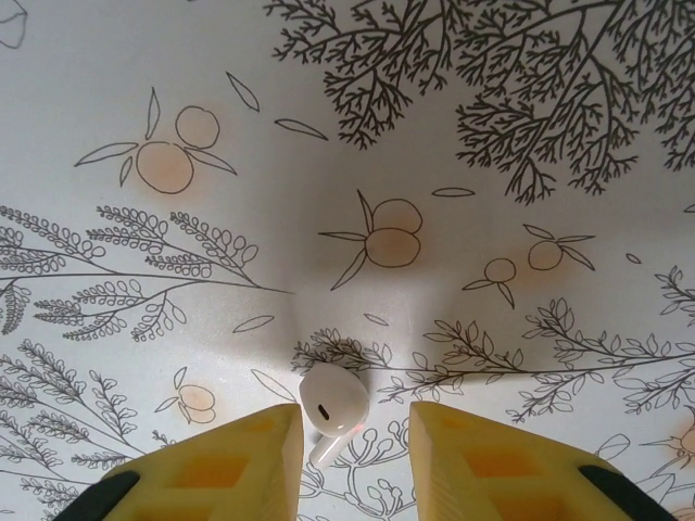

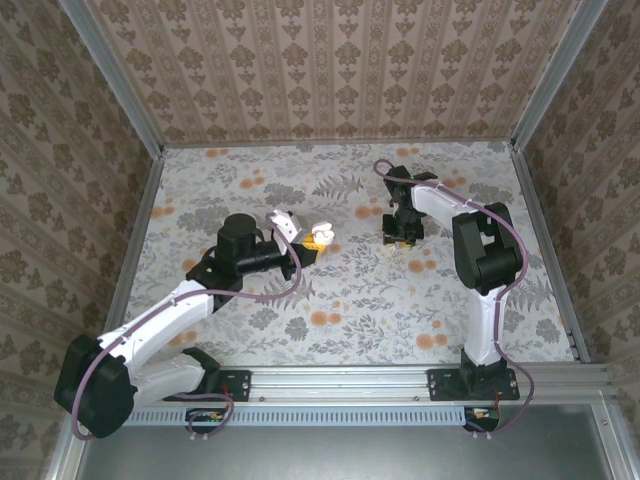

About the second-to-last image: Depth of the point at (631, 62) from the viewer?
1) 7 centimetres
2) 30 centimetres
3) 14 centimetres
1)
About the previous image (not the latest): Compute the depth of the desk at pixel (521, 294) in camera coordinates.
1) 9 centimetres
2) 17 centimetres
1)
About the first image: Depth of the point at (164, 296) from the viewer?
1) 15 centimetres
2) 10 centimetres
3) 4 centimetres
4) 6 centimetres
2)
